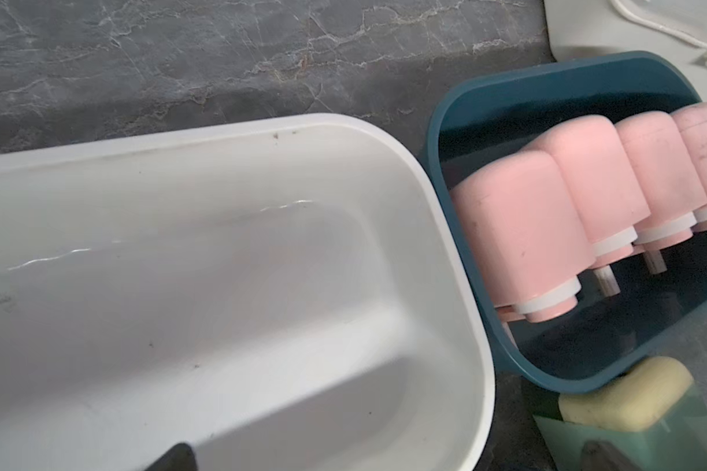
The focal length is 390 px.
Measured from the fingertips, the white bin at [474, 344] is 0.091 meters away.
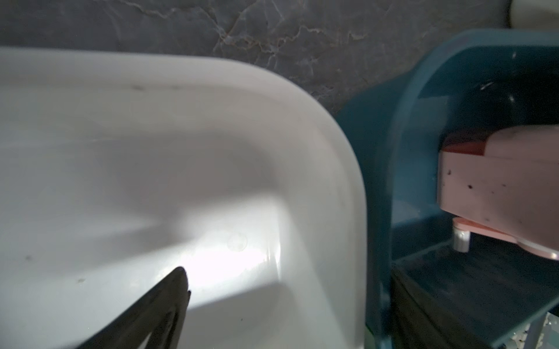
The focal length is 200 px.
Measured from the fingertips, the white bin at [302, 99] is 0.079 meters away.
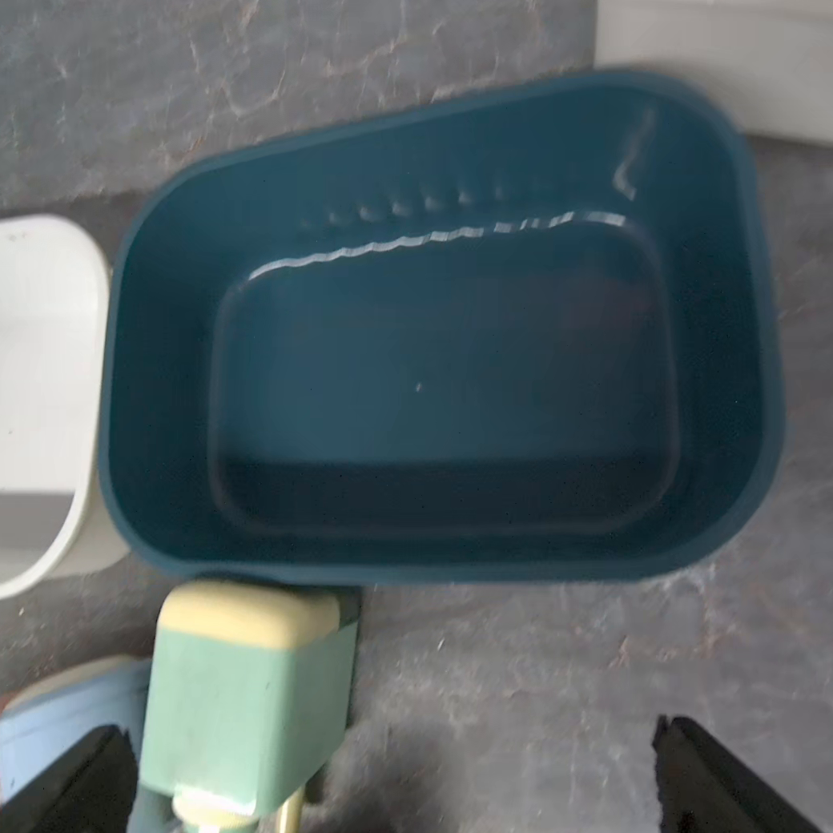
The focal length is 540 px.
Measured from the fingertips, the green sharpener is 0.095 meters away.
